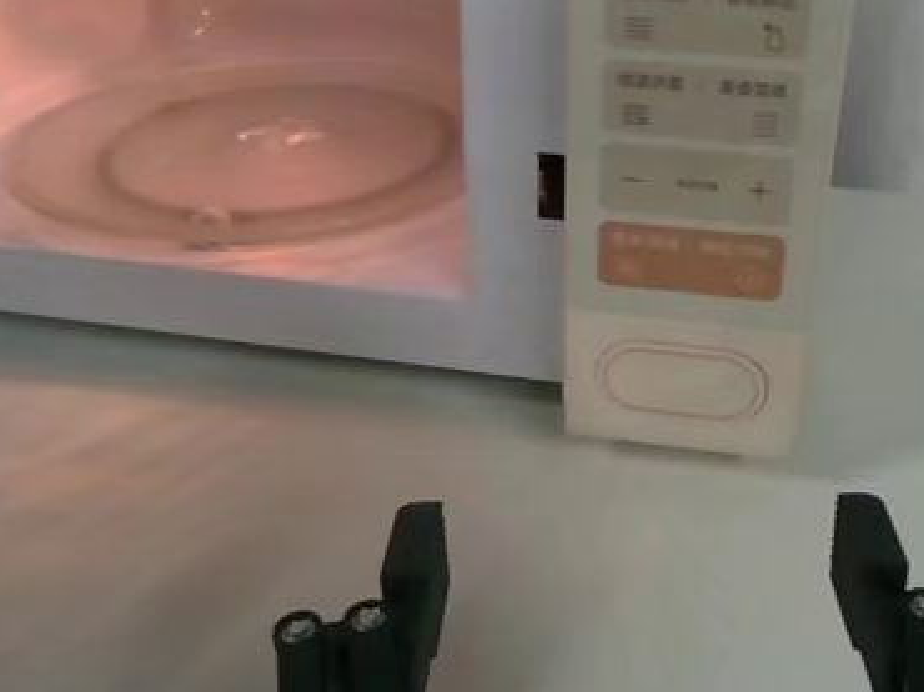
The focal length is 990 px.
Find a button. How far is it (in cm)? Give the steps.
Position in the image: (648, 375)
Endpoints: (596, 372), (768, 389)
Apparent span = sqrt((768 - 596)^2 + (389 - 372)^2) = 173 px
Real span ≈ 5.8 cm
Distance = focal length * real span / apparent span = 990 * 5.8 / 173 = 33.2 cm
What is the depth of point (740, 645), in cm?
28.6
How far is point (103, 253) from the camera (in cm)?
39.2
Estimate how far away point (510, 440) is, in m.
0.36
